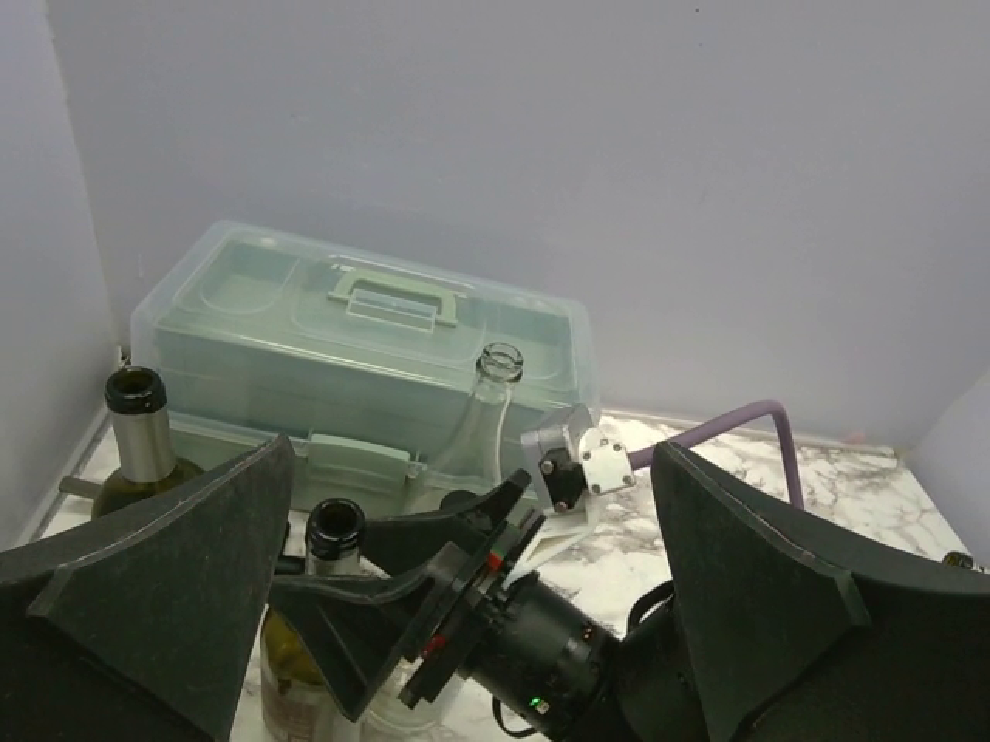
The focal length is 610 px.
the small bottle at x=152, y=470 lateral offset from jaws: left by 19.9 cm
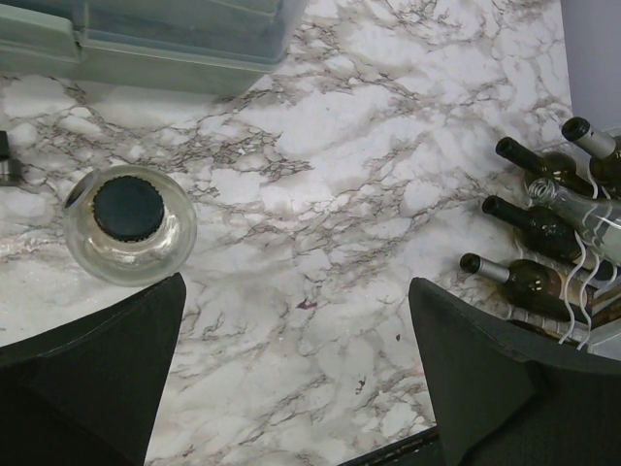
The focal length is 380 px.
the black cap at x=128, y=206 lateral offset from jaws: left by 7.2 cm
